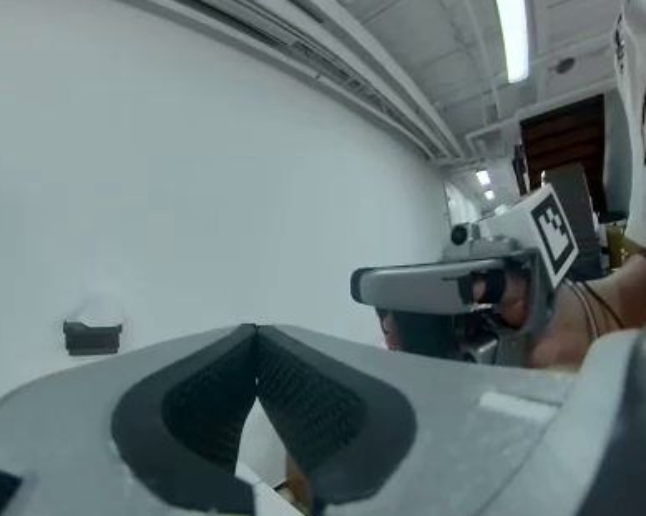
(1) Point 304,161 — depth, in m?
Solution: 1.368
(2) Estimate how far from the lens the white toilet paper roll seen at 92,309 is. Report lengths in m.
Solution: 0.536
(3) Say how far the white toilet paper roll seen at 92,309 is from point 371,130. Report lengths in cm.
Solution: 236.3
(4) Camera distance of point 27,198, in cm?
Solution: 38.7
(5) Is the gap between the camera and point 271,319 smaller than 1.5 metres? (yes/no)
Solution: Yes
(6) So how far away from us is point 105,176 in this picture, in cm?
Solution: 57.7
